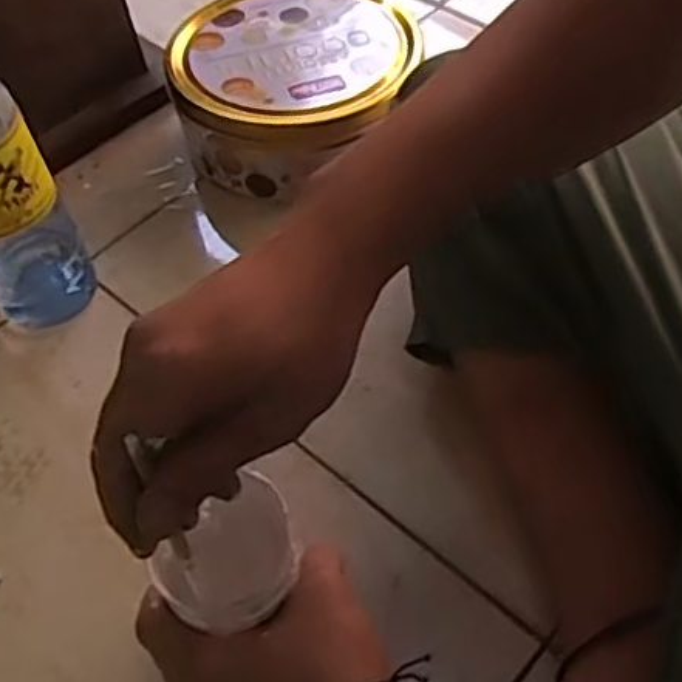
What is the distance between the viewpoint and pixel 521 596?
45.9 centimetres

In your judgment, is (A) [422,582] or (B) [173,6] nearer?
(A) [422,582]

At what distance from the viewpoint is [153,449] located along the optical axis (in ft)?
0.99

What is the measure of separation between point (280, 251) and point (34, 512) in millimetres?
290

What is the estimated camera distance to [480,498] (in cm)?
48.7

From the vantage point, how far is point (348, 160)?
1.054 feet

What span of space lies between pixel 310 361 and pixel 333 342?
0.01 metres

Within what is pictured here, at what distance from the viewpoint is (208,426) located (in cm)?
30.4

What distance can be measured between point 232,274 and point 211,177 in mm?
371

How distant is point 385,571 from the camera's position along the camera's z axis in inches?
18.61

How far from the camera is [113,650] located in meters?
0.46

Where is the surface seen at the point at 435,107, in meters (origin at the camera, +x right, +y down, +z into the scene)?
(0.035, -0.087, 0.322)

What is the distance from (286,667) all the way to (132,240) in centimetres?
36.7

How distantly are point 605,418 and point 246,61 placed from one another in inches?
14.77

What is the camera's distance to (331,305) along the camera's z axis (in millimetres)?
305

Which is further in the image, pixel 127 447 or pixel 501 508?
pixel 501 508

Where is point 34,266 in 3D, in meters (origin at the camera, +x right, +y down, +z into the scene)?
(-0.205, -0.050, 0.596)

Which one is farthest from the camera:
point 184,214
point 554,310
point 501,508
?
point 184,214

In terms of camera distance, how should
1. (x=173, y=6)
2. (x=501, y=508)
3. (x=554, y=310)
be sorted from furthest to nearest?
1. (x=173, y=6)
2. (x=501, y=508)
3. (x=554, y=310)

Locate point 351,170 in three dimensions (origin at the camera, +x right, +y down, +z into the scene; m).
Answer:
(0.004, -0.062, 0.318)

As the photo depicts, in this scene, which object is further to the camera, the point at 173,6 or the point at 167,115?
the point at 173,6

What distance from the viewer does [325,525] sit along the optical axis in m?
0.48

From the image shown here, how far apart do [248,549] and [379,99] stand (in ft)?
1.09
